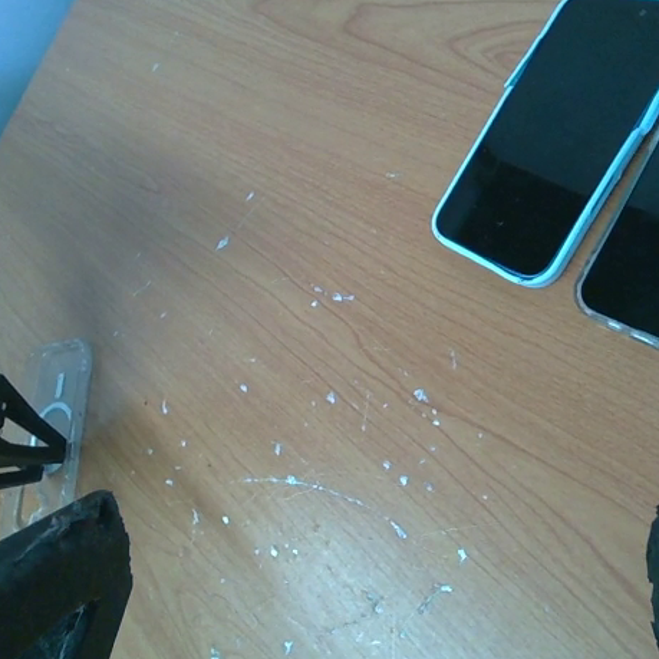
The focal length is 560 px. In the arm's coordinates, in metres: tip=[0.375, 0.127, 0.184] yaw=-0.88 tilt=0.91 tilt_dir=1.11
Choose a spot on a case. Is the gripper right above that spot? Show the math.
Case: pixel (539, 282)
Where the gripper would land: (579, 512)
Offset right in the picture ≈ -0.004 m
Offset up in the picture ≈ 0.103 m
Picture right, in the arm's axes = (cos(yaw), sin(yaw)) = (cos(-0.88), sin(-0.88)) = (0.637, -0.771)
Picture up, in the arm's axes = (-sin(yaw), cos(yaw)) = (0.771, 0.637)
Move = offset right × picture right + offset up × picture up = -0.004 × (0.637, -0.771) + 0.103 × (0.771, 0.637) = (0.077, 0.069) m
Target = tip + move = (0.375, 0.127) + (0.077, 0.069) = (0.452, 0.196) m
Distance to move = √(0.077² + 0.069²) = 0.103 m
Lined up (within 0.02 m)? 0.103 ≥ 0.02, so no
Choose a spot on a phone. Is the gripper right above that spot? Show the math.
Phone: pixel (583, 99)
Where the gripper would land: (579, 512)
Offset right in the picture ≈ 0.027 m
Offset up in the picture ≈ 0.191 m
Picture right, in the arm's axes = (cos(yaw), sin(yaw)) = (cos(-0.88), sin(-0.88)) = (0.637, -0.771)
Picture up, in the arm's axes = (-sin(yaw), cos(yaw)) = (0.771, 0.637)
Move = offset right × picture right + offset up × picture up = 0.027 × (0.637, -0.771) + 0.191 × (0.771, 0.637) = (0.164, 0.101) m
Target = tip + move = (0.375, 0.127) + (0.164, 0.101) = (0.539, 0.228) m
Distance to move = √(0.164² + 0.101²) = 0.193 m
Lined up (within 0.02 m)? 0.193 ≥ 0.02, so no
